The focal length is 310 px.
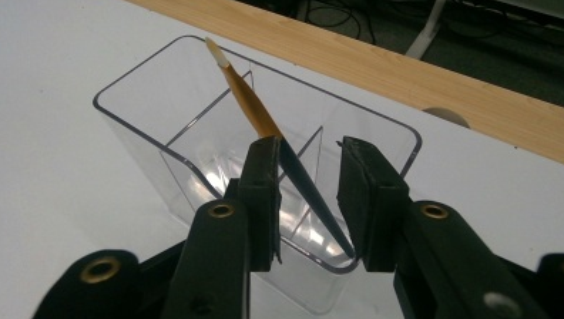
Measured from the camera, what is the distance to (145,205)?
21.8 centimetres

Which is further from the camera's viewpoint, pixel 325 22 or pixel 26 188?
pixel 325 22

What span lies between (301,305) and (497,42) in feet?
5.98

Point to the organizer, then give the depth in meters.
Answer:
(148, 64), 0.150 meters

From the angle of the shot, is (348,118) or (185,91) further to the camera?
(185,91)

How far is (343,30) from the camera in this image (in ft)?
5.07

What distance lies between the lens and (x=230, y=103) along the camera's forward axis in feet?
0.49

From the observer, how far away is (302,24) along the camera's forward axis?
38.3 centimetres

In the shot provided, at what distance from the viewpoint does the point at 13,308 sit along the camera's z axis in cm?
18.2

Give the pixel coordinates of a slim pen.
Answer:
(248, 104)

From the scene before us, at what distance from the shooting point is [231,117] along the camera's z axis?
0.16 metres

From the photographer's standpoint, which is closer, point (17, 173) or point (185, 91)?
point (185, 91)

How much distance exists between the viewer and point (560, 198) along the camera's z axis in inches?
8.42

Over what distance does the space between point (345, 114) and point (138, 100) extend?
0.10m

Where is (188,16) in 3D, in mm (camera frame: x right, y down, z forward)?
(-119, -183, 394)

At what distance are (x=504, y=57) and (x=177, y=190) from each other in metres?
1.76

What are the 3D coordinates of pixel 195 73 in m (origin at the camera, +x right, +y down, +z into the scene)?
(-0.048, -0.048, 0.173)

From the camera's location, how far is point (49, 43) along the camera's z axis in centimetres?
33.0

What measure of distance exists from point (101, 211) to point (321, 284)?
0.553ft
